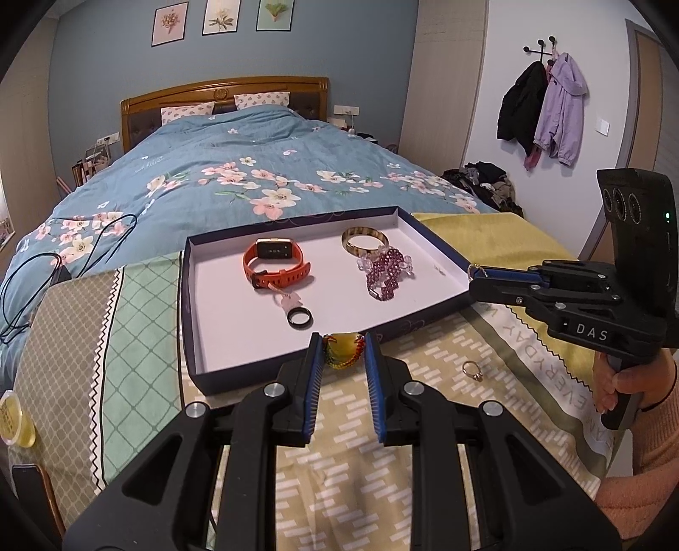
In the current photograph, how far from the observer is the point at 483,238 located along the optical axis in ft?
1.32

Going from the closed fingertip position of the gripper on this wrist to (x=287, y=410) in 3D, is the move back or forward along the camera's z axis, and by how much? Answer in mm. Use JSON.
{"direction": "back", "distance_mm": 57}

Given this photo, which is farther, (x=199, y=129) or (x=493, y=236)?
(x=199, y=129)

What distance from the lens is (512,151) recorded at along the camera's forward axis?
4.533ft

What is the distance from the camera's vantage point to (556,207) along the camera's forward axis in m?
1.18

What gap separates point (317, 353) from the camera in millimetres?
104

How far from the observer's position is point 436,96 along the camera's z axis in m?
1.84

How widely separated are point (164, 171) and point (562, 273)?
100.6 centimetres

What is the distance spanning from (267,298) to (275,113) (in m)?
1.81

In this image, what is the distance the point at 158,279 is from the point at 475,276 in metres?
0.32

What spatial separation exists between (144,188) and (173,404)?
0.80 meters

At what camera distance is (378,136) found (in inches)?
94.87

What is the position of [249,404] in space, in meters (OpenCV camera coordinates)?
(-0.029, 0.041, 0.070)

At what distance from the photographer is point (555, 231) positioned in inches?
47.96

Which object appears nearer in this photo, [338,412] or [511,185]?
[338,412]

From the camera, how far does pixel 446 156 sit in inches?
77.62

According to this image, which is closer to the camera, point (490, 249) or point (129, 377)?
point (129, 377)

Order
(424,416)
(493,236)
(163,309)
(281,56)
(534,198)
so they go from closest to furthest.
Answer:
1. (424,416)
2. (163,309)
3. (493,236)
4. (534,198)
5. (281,56)

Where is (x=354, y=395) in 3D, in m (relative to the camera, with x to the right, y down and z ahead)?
(0.009, 0.091, 0.180)

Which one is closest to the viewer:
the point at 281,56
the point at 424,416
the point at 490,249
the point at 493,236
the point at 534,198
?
the point at 424,416

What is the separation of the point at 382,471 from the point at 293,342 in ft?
0.41

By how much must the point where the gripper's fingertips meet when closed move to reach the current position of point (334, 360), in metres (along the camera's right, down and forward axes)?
(-0.004, 0.008, -0.007)

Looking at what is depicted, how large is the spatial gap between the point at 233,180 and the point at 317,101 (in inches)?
69.35

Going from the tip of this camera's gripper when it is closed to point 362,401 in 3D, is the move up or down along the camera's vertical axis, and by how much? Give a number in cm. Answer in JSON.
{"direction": "down", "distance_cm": 6.0}

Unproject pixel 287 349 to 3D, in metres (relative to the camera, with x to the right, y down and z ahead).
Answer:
(-0.045, 0.062, 0.206)

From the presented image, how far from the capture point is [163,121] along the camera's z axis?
54.31 inches

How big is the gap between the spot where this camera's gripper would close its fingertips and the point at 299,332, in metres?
0.10
